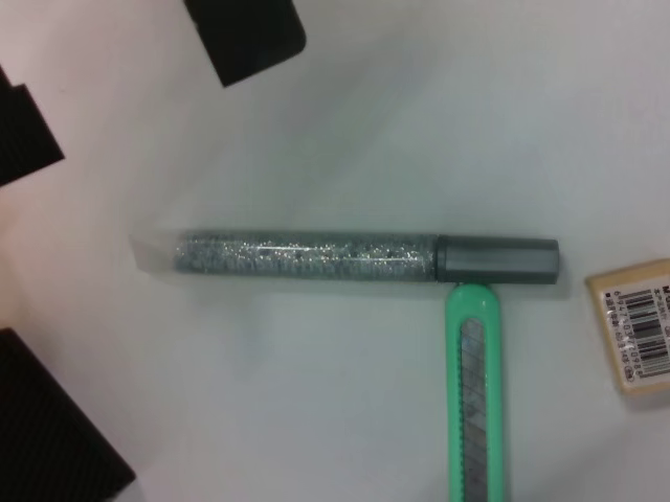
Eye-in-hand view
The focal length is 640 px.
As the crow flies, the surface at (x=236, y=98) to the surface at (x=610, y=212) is 0.118 meters.
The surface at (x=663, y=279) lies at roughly 0.164 meters from the camera.
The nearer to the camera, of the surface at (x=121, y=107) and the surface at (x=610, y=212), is the surface at (x=610, y=212).
